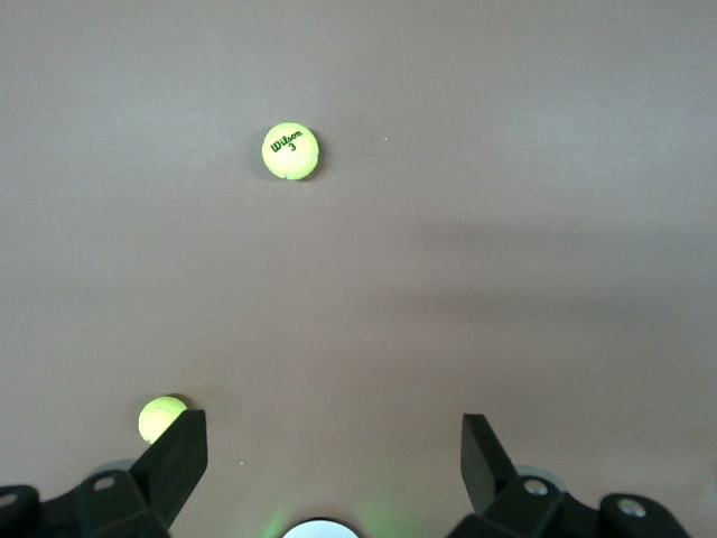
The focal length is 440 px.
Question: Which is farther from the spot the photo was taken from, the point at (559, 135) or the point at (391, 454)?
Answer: The point at (391, 454).

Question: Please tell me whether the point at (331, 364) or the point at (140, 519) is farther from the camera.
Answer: The point at (331, 364).

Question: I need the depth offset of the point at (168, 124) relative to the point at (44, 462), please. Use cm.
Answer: Roughly -10.3 centimeters.

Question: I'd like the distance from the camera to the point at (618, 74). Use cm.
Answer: Roughly 56.1 centimeters.

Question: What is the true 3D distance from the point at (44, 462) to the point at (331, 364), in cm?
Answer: Roughly 47.1 centimeters.

